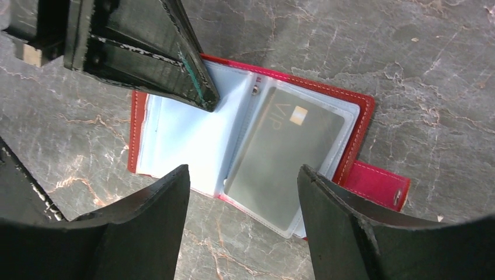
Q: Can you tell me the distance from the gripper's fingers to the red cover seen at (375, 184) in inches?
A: 3.3 inches in a straight line.
